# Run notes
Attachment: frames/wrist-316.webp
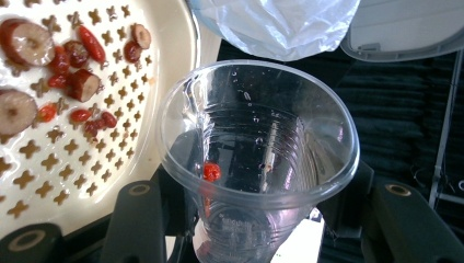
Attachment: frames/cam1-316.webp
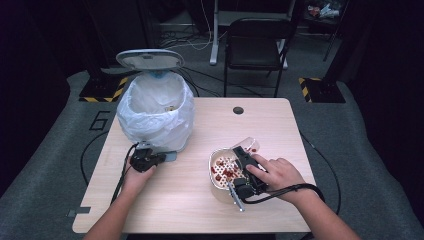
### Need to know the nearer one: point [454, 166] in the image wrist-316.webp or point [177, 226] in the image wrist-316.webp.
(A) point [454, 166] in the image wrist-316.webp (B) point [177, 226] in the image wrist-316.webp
(B)

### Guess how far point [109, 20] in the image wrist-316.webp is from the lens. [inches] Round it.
5 inches.

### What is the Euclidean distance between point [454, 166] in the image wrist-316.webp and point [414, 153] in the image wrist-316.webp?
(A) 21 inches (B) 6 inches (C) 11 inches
(C)

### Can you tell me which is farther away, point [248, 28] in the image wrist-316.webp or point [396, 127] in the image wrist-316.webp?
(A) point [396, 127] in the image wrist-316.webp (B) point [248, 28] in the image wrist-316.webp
(A)

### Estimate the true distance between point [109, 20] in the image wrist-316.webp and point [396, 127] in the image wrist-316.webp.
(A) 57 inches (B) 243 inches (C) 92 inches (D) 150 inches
(C)

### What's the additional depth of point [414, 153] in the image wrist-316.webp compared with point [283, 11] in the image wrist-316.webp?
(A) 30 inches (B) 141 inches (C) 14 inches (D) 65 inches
(D)

